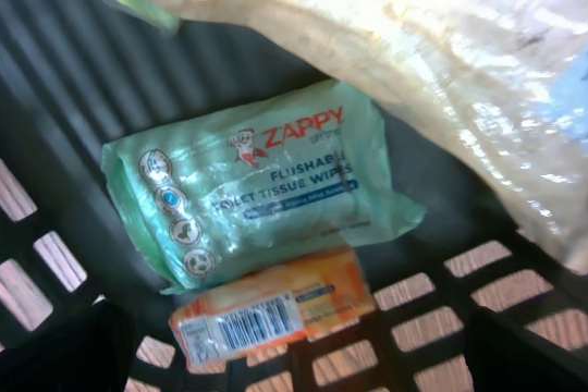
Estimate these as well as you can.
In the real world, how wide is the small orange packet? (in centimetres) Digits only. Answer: 2.7
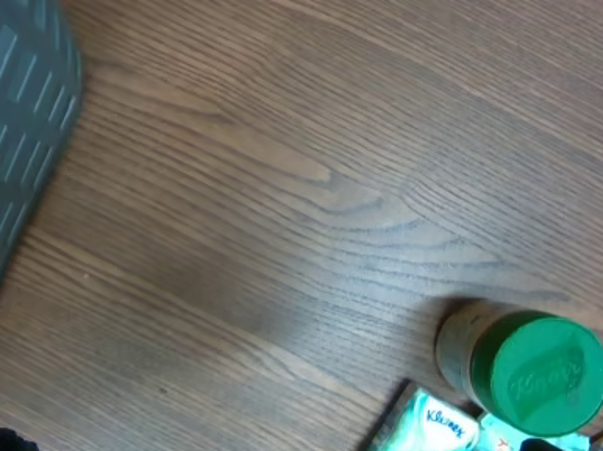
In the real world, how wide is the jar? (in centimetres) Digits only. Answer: 6.0
